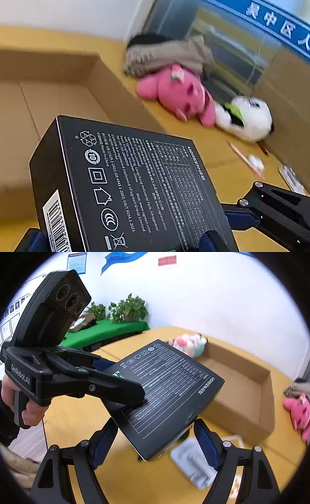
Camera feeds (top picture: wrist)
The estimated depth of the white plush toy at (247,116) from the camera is 0.741 m.
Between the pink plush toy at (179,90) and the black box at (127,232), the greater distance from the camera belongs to the pink plush toy.
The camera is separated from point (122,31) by 1.170 m.
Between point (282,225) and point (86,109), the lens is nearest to point (282,225).
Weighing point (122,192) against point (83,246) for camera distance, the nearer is point (83,246).
